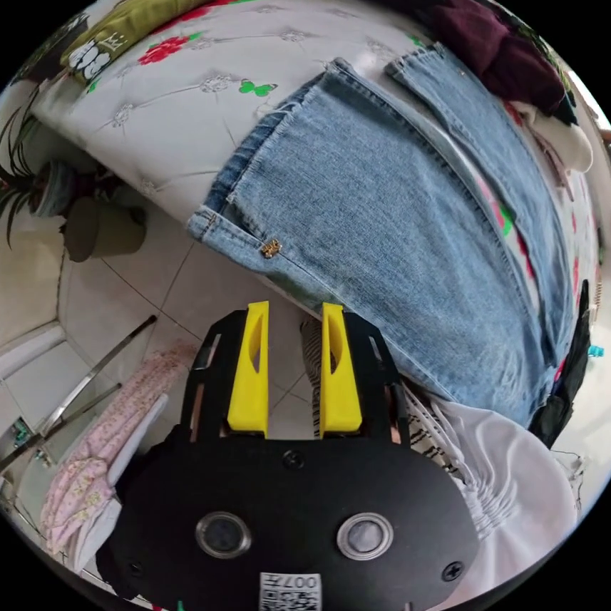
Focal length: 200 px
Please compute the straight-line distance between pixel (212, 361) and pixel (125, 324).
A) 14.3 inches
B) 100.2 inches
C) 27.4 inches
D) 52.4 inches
D) 52.4 inches
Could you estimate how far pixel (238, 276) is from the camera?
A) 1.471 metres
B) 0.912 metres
B) 0.912 metres
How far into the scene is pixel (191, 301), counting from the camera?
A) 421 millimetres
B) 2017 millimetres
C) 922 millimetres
C) 922 millimetres
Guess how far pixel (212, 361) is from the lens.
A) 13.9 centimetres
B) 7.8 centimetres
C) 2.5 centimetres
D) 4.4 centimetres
B) 7.8 centimetres
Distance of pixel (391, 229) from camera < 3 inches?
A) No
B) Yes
A) No
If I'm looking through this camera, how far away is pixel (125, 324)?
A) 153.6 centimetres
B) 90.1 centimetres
B) 90.1 centimetres
